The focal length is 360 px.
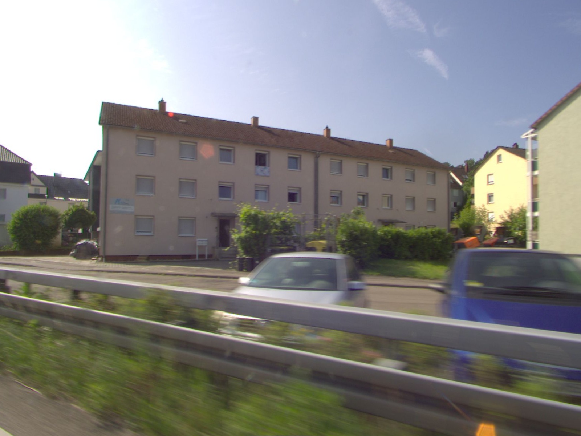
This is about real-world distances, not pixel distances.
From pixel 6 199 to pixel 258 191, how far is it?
3757 cm

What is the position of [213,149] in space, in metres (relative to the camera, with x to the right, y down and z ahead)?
(-5.69, -4.90, 26.37)

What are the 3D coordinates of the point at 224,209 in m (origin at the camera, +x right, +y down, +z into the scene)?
(-4.90, -0.59, 26.52)

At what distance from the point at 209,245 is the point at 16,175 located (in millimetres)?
37291

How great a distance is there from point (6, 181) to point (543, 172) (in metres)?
56.2

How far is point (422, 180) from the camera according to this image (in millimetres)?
35707

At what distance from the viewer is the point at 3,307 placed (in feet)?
15.0

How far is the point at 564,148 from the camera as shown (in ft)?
70.3

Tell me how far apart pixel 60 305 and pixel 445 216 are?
35.7m

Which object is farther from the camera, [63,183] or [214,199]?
[63,183]

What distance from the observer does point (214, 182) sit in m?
26.2

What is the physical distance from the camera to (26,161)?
47.9 m

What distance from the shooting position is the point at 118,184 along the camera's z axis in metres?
23.3

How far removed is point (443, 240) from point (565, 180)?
24.4 ft

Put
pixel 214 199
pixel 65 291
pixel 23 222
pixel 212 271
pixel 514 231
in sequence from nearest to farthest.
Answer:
1. pixel 65 291
2. pixel 212 271
3. pixel 214 199
4. pixel 23 222
5. pixel 514 231

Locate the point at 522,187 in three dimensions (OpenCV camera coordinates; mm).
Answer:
(32045, -4057, 50237)

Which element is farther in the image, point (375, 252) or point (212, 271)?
point (375, 252)

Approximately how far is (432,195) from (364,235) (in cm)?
2219

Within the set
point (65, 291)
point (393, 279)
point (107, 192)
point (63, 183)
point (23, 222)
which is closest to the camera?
point (65, 291)

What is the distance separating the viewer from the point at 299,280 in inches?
244

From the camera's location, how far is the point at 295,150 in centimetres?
2942

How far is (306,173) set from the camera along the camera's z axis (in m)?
29.8

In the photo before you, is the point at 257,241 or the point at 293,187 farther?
the point at 293,187
